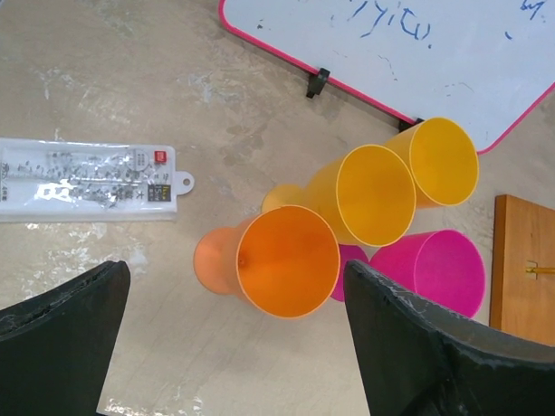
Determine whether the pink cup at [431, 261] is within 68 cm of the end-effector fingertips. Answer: Yes
